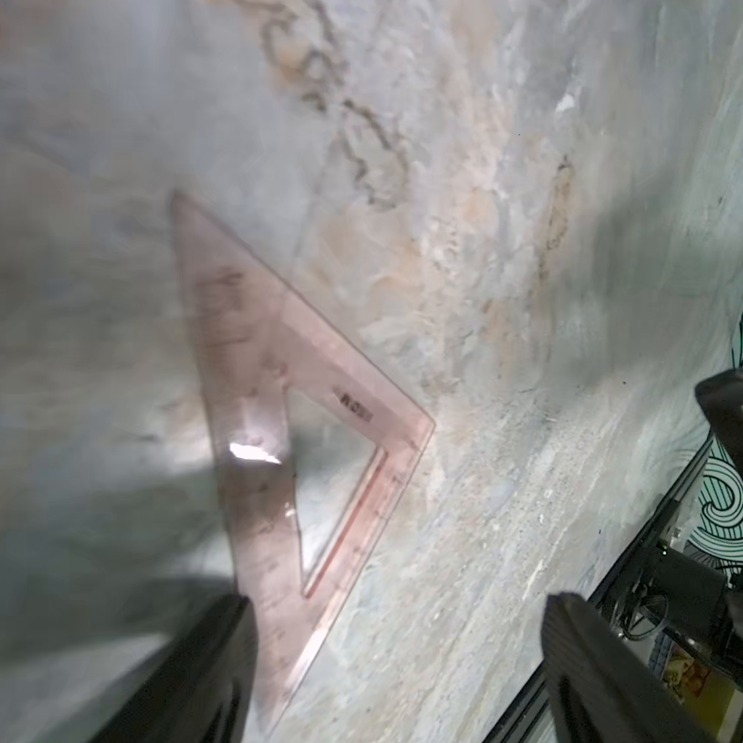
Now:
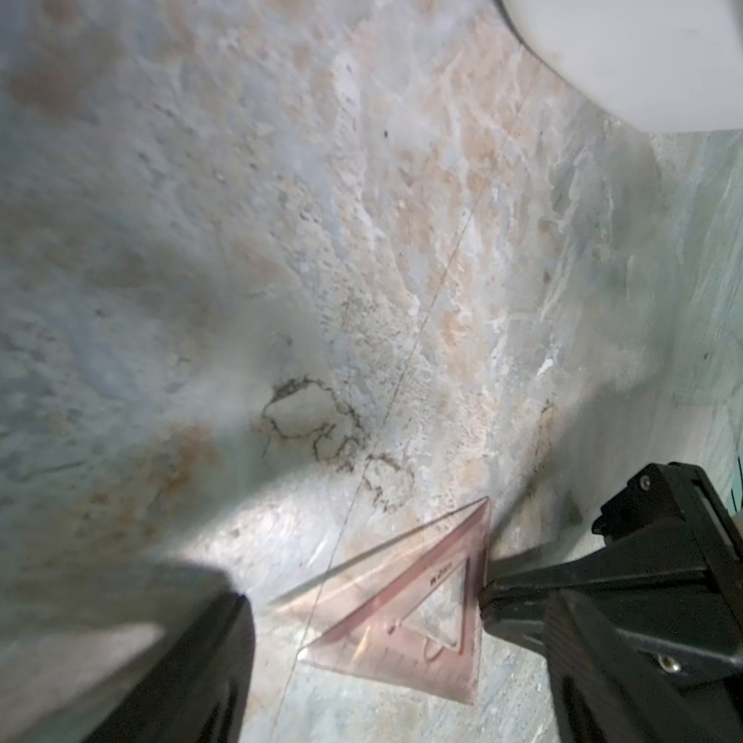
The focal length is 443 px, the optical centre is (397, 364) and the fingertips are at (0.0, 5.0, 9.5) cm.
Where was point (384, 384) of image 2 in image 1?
out of view
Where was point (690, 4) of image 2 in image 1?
out of view
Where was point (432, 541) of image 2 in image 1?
[434, 286]
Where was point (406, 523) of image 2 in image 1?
[399, 239]
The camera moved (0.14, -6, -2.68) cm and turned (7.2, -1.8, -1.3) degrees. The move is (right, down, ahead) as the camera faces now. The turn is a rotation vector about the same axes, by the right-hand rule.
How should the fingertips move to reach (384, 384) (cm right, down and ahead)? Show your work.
Same point in image 1: out of view, so can't triangulate
Estimated depth ≈ 11.8 cm
Right of the camera = (x - centre x) × depth / focal length = (384 - 397) × 11.8 / 443 = -0.3 cm
Down from the camera = (y - centre y) × depth / focal length = (384 - 364) × 11.8 / 443 = 0.5 cm
Offset = (right, down, depth) - fingertips = (-0.3, 0.5, 11.8) - (0.0, 5.0, 9.5) = (-0.3, -4.5, 2.3) cm
Would closing now pinch that exact spot? no
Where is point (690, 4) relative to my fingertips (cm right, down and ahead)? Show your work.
Same point in image 1: out of view, so can't triangulate
Estimated depth ≈ 9.0 cm
Right of the camera ≈ 6.0 cm
Down from the camera ≈ -6.9 cm
Offset = (right, down, depth) - fingertips = (6.0, -6.9, 9.0) - (0.0, 5.0, 9.5) = (6.0, -11.9, -0.5) cm
Would closing now pinch that exact spot? no
